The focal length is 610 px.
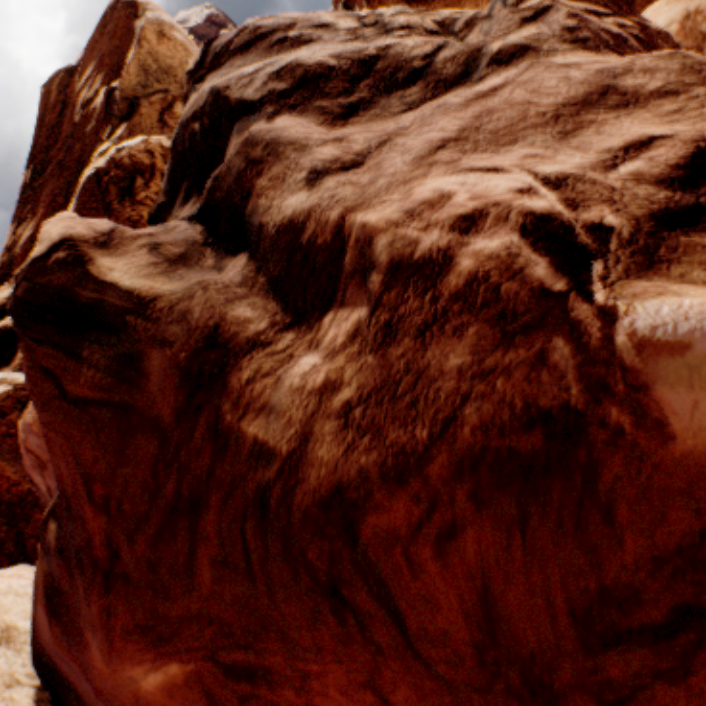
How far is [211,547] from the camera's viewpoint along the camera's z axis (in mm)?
8079

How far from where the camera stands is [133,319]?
8.70 meters

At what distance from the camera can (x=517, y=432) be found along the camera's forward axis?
5.05 m

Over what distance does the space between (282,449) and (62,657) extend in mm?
6586

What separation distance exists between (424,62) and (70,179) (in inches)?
826

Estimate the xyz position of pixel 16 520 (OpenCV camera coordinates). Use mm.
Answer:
(-9179, 4426, 18336)

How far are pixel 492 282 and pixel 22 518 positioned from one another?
56.7 feet

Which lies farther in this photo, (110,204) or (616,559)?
(110,204)

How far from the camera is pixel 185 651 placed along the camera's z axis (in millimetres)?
8646

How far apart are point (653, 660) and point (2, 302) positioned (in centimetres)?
2339

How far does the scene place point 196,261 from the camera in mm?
9635

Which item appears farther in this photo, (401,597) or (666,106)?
(666,106)

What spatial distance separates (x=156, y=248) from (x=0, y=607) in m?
8.95

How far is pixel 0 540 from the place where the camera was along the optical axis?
18249mm

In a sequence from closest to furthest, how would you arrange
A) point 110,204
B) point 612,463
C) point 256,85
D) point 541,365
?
point 612,463 → point 541,365 → point 256,85 → point 110,204

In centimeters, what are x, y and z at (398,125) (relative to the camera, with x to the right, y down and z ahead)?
(71, -354, 905)

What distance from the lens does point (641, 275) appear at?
4.96 meters

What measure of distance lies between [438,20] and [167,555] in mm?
11561

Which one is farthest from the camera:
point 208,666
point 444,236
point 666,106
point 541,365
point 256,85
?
point 256,85

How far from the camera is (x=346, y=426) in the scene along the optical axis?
6.14 meters

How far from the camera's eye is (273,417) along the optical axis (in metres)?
6.93

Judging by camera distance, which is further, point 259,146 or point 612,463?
point 259,146

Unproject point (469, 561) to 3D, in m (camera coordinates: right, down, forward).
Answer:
(1.01, 1.73, 5.47)
